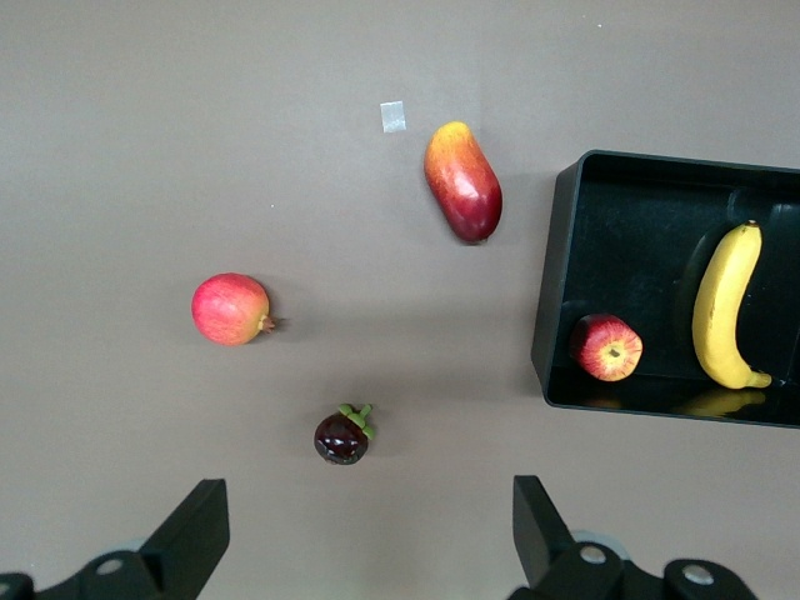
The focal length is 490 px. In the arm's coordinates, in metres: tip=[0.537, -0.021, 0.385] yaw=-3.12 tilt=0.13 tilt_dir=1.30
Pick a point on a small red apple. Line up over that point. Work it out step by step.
Small red apple: pixel (604, 344)
Where the gripper would land: (407, 289)
Offset right in the picture ≈ 0.201 m
Offset up in the picture ≈ -0.049 m
Picture right, in the arm's axes = (cos(yaw), sin(yaw)) = (cos(-3.12), sin(-3.12)) = (-1.000, -0.022)
Picture up, in the arm's axes = (-sin(yaw), cos(yaw)) = (0.022, -1.000)
Move = offset right · picture right + offset up · picture up = 0.201 · (-1.000, -0.022) + (-0.049) · (0.022, -1.000) = (-0.202, 0.045) m
New position = tip + move = (0.537, -0.021) + (-0.202, 0.045) = (0.335, 0.024) m
Length of the move = √((-0.202)² + 0.045²) = 0.207 m
Lined up to begin with (within 0.02 m)? 0.207 ≥ 0.02, so no
